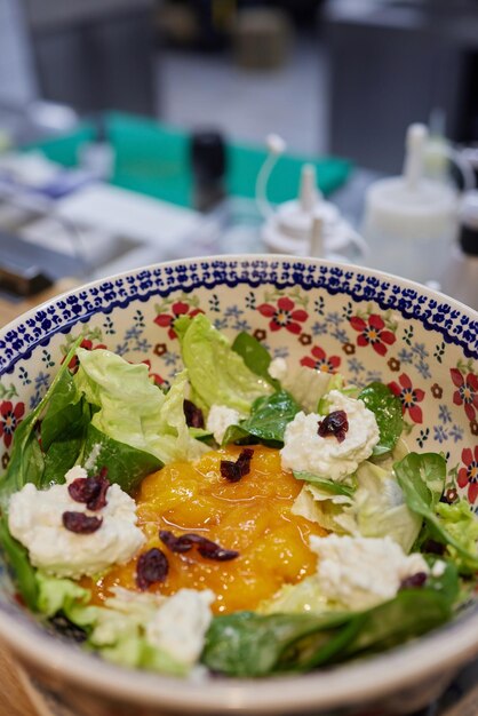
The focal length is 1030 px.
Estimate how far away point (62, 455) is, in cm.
54.3
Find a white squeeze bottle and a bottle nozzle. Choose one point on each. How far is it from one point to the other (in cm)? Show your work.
White squeeze bottle: pixel (411, 217), depth ≈ 79.5 cm
Bottle nozzle: pixel (414, 154), depth ≈ 82.0 cm
Offset across the image ≈ 5.4 cm
Depth offset = 82.0 - 79.5 = 2.5 cm
Distance = sqrt(offset across the image^2 + depth offset^2) = sqrt(5.4^2 + 2.5^2) = 6.0 cm
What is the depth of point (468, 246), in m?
0.72
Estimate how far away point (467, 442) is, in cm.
54.2
